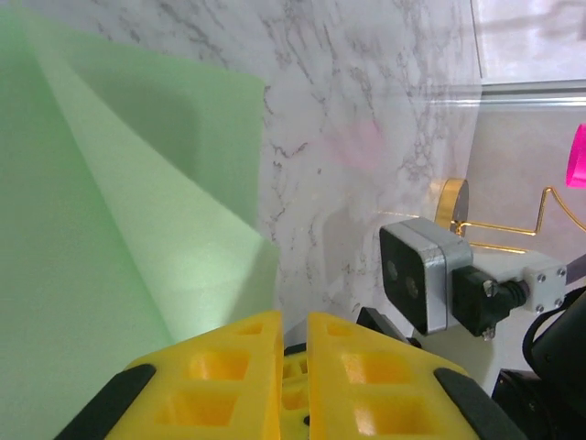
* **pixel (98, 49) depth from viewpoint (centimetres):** 9
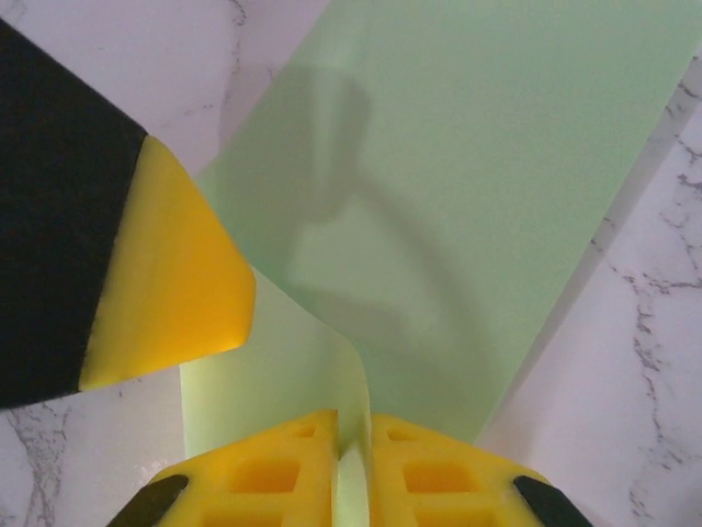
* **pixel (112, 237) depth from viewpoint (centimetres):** 6
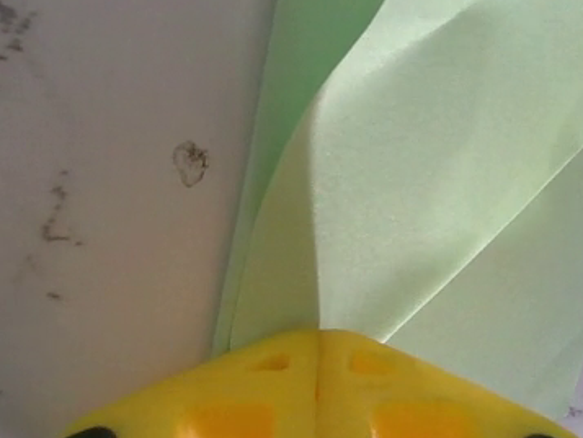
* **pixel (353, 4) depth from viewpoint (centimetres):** 8
